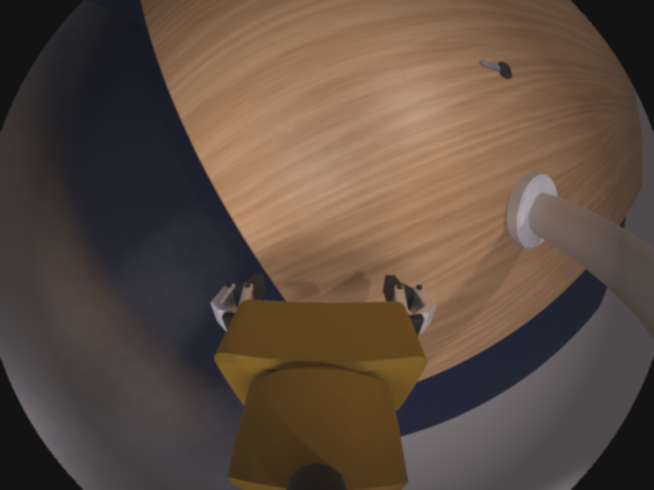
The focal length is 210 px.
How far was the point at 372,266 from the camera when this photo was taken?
20.0cm

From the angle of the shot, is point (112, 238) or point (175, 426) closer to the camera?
point (175, 426)

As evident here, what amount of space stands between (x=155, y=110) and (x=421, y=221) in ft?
2.019

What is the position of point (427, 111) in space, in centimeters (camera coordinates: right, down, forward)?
(8.4, -11.2, 14.2)

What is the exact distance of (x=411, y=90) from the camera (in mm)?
135

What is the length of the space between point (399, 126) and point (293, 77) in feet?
0.308

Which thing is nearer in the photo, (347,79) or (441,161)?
(347,79)

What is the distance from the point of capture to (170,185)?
35.3cm

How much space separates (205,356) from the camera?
0.939ft

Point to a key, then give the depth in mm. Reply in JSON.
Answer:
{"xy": [490, 66], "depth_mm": 112}

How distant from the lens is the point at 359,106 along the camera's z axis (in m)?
0.143

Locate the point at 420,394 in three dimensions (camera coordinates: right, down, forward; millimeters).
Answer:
(1041, 1671, 1840)

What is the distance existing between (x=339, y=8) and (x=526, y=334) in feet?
9.838

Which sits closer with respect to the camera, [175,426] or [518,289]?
[175,426]

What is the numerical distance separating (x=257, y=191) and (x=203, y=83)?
0.384ft

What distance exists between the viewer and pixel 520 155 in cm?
15.0

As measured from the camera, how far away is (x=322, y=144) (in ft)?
0.513

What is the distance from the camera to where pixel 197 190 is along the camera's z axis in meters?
0.444
